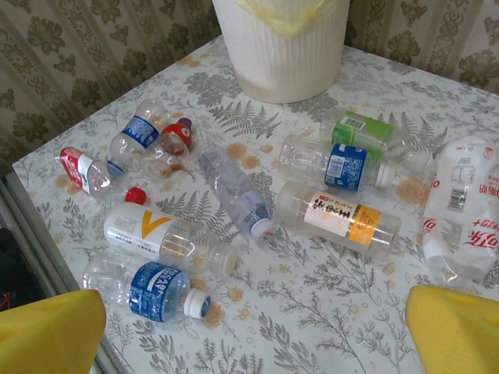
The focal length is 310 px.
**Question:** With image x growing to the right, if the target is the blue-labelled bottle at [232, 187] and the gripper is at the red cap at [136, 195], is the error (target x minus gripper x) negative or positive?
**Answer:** Positive.

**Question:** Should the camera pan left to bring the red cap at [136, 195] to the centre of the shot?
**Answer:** Yes.

